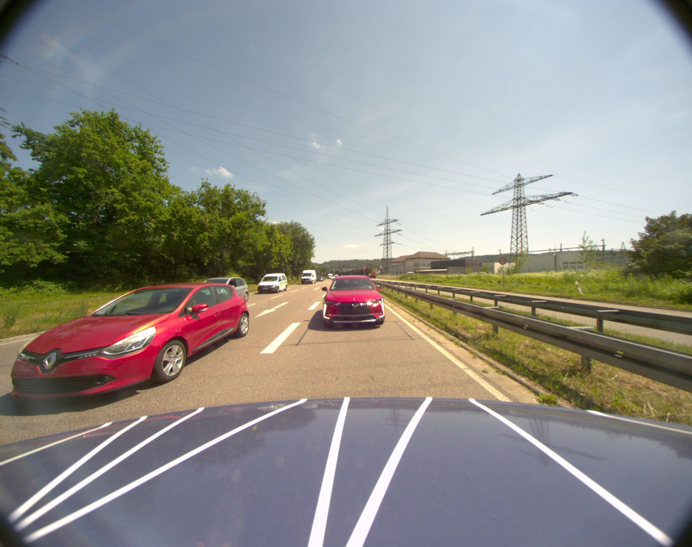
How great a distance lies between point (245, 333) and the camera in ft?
20.7

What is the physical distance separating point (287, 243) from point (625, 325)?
42.6 metres

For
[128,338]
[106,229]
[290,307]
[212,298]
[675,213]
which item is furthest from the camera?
[675,213]

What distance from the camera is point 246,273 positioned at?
5850cm

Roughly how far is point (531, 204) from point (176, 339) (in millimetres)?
67601

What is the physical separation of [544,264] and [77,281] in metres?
52.0

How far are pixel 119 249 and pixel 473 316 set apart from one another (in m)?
27.7

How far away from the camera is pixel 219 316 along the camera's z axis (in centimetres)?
523

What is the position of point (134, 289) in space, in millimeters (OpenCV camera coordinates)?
(-18974, 1231, 21704)

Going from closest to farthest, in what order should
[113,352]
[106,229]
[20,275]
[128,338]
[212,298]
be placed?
[113,352] → [128,338] → [212,298] → [20,275] → [106,229]

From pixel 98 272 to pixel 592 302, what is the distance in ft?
114

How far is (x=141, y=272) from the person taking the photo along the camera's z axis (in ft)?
84.4

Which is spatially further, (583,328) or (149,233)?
(149,233)

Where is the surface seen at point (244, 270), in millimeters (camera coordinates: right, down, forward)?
(-24464, -1338, 57971)

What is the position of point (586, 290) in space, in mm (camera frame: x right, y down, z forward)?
(17828, 1046, 18106)

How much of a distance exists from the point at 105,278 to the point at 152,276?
887 cm

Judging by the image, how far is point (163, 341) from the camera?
356cm

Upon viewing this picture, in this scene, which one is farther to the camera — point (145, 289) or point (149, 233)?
point (145, 289)

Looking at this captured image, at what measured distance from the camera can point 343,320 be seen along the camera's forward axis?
6633 millimetres

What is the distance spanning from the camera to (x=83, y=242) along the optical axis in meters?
17.0

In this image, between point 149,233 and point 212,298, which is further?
point 149,233

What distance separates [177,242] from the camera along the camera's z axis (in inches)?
913

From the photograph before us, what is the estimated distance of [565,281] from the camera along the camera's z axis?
2023 centimetres
